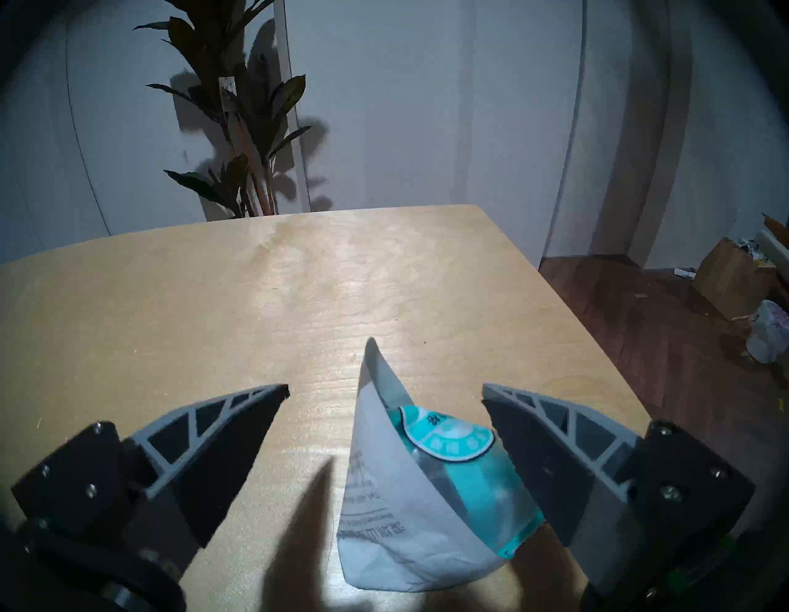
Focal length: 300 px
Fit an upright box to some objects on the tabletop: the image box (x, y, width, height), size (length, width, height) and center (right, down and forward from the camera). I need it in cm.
1. white paper packet: [337, 338, 168, 254]; [7.3, 5.0, 8.7]; [-0.2, 7.7, 10.7] cm

